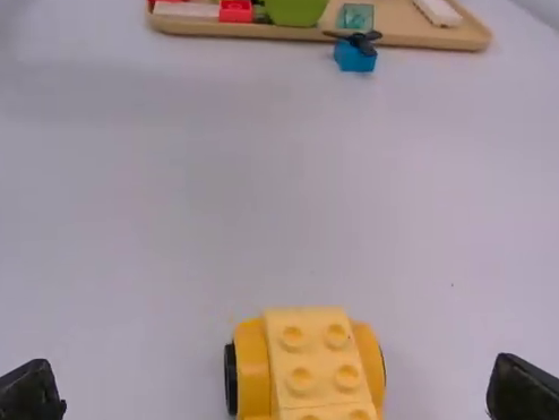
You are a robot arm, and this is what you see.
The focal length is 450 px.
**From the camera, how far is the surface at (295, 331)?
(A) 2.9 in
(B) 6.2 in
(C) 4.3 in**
(B) 6.2 in

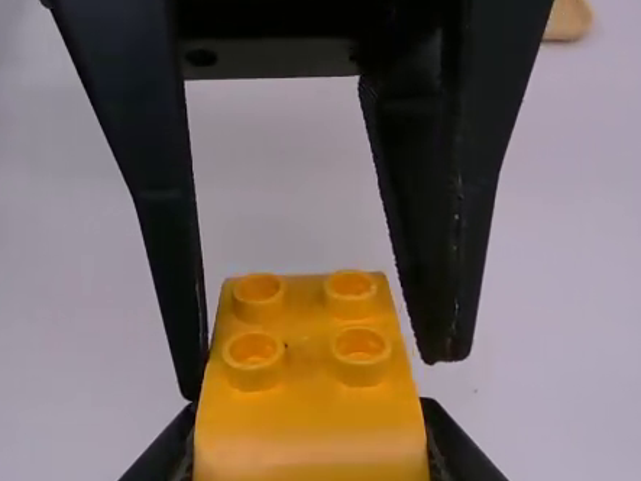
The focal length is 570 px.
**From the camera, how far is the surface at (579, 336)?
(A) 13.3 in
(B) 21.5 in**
(A) 13.3 in

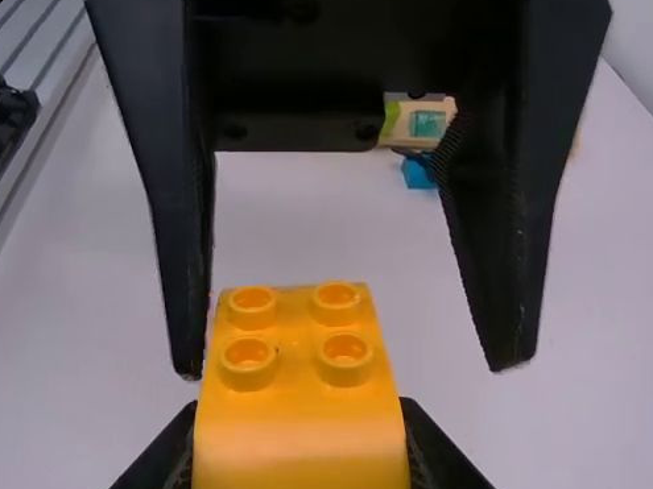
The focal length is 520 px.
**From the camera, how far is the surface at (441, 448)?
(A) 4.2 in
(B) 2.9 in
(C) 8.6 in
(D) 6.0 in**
(B) 2.9 in

